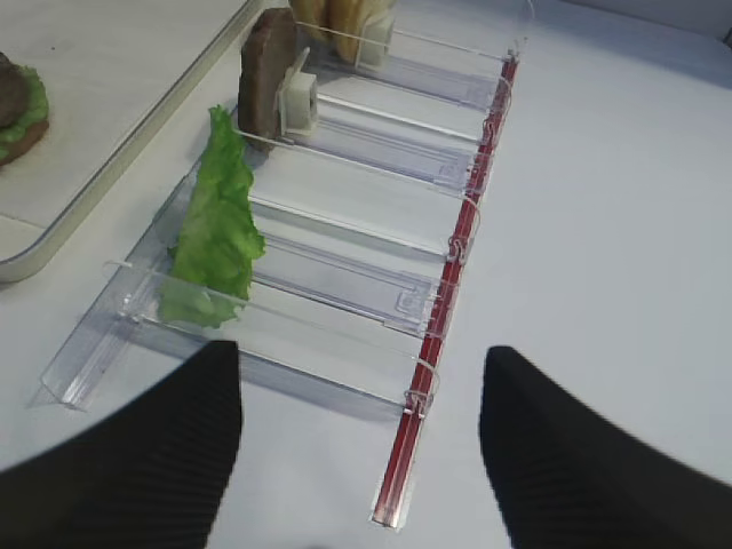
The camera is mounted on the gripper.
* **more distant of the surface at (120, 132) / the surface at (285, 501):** The surface at (120, 132).
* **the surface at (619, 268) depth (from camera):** 37 cm.
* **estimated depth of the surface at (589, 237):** 38 cm.
